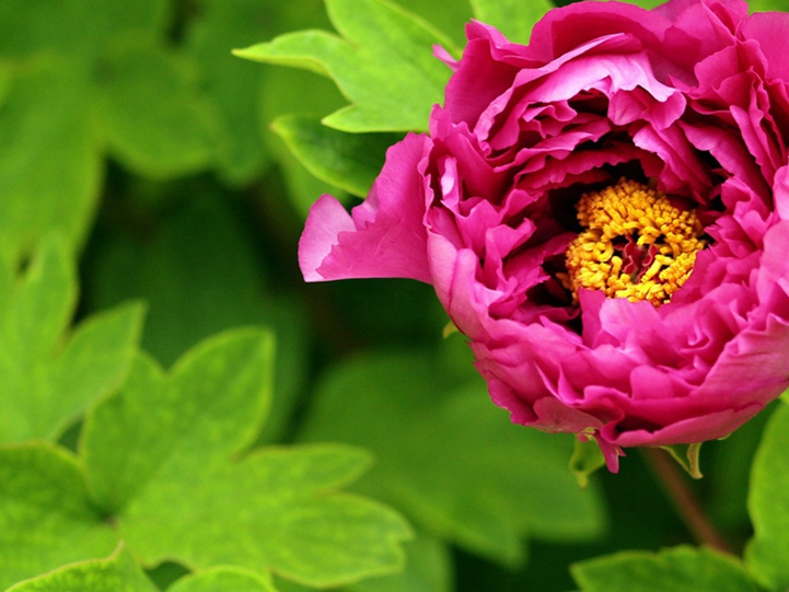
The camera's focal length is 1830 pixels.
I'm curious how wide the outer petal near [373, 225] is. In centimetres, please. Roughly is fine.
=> 4 cm
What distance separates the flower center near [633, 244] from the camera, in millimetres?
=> 440 mm
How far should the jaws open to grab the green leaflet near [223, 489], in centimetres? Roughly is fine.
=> 7 cm
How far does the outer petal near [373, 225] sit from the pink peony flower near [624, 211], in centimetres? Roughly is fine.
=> 7 cm
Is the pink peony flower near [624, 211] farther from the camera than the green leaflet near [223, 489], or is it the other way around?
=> the green leaflet
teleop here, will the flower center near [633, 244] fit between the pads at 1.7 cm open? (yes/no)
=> no
